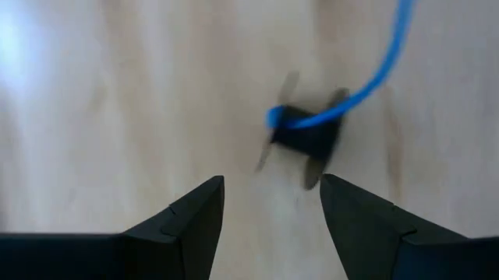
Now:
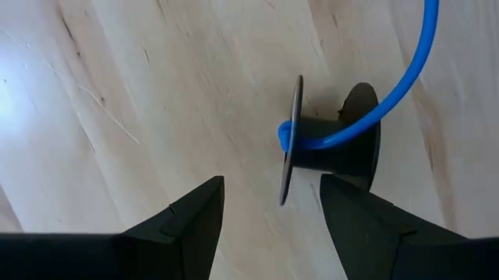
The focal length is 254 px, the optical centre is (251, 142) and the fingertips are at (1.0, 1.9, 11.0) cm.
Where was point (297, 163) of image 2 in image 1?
[277, 140]
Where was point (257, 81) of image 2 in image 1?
[260, 72]
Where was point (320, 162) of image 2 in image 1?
[295, 141]
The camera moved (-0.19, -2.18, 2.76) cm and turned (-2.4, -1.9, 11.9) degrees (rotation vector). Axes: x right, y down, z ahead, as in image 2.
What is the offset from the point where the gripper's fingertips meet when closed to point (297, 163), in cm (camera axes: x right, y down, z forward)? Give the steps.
In image 1: (277, 140)
Lens distortion: small
Corrected for the turn = (277, 140) rotated by (2.4, 1.9, -11.9) degrees = (283, 123)
Shift in y = 123 − 163 = -40 px
Pixels from centre = 123 − 142 = -19 px
Depth = (focal length × move down − pixels from centre × move ahead) / shift = (254 × (-2.18) − (-19) × 2.76) / (-40) = (-553.72 − (-52.44)) / (-40) = -501.28 / (-40) = 12.5 cm
Right of the camera = (x − centre x) × depth / focal length = (297 − 251) × 12.5 / 254 = 2.3 cm
Down from the camera = (y − centre y) × depth / focal length = (163 − 142) × 12.5 / 254 = 1.0 cm
From the fingertips = (right, down, depth) − fingertips = (2.3, 1.0, 12.5) − (1.0, 1.9, 11.0) = (1.3, -0.9, 1.5) cm
If I closed now, would that point be between the fingertips? no
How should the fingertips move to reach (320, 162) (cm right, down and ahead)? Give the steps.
In image 1: (295, 141)
Lens distortion: small
Corrected for the turn = (295, 141) rotated by (2.4, 1.9, -11.9) degrees = (301, 120)
Shift in y = 120 − 162 = -42 px
Pixels from centre = 120 − 142 = -22 px
Depth = (focal length × move down − pixels from centre × move ahead) / shift = (254 × (-2.18) − (-22) × 2.76) / (-42) = (-553.72 − (-60.72)) / (-42) = -493 / (-42) = 11.7 cm
Right of the camera = (x − centre x) × depth / focal length = (320 − 251) × 11.7 / 254 = 3.2 cm
Down from the camera = (y − centre y) × depth / focal length = (162 − 142) × 11.7 / 254 = 0.9 cm
From the fingertips = (right, down, depth) − fingertips = (3.2, 0.9, 11.7) − (1.0, 1.9, 11.0) = (2.2, -1.0, 0.7) cm
If I closed now, would that point be between the fingertips? maybe
